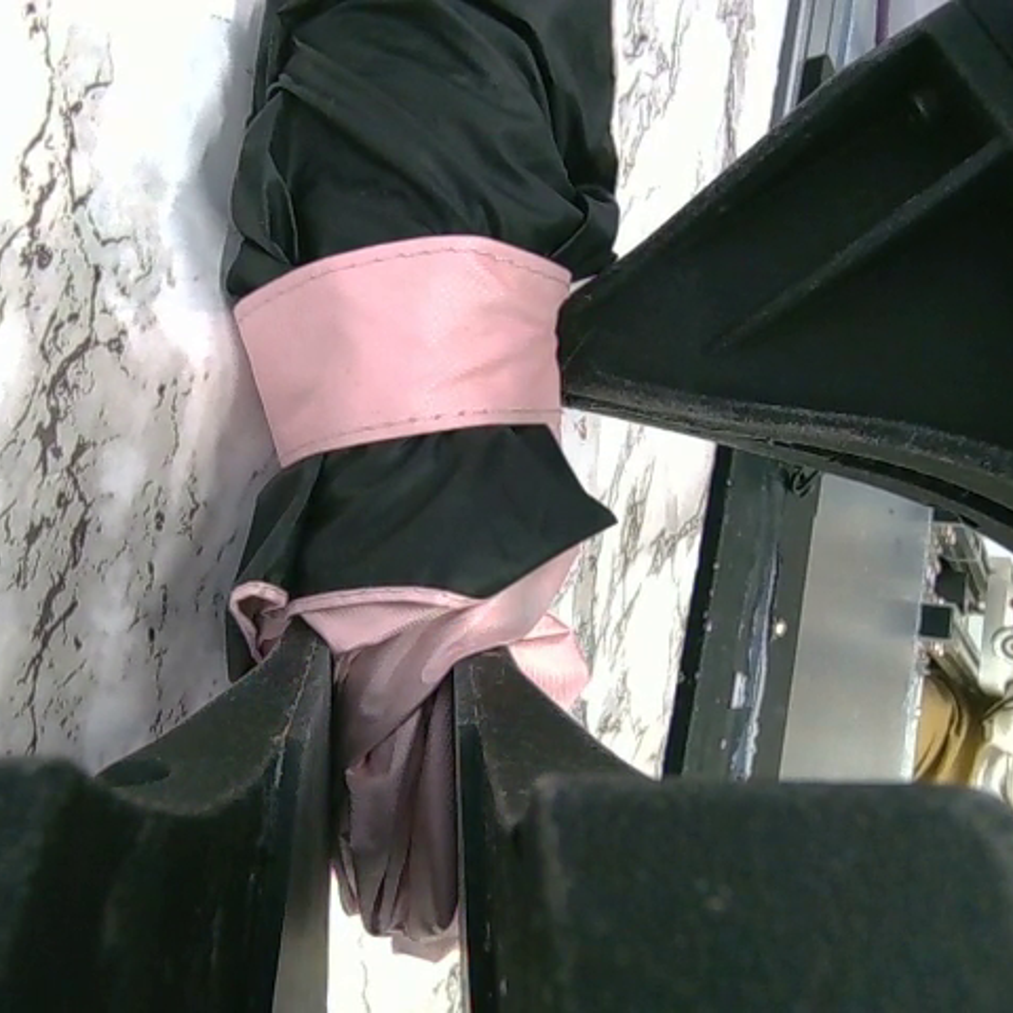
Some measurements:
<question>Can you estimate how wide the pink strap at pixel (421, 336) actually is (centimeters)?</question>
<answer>2.9 cm</answer>
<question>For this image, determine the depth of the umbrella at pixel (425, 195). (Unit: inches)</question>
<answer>5.1 in</answer>
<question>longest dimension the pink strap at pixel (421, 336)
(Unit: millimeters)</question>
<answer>52 mm</answer>
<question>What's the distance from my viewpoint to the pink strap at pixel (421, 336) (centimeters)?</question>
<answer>12.7 cm</answer>
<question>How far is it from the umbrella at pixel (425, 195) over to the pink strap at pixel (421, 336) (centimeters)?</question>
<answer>2.3 cm</answer>
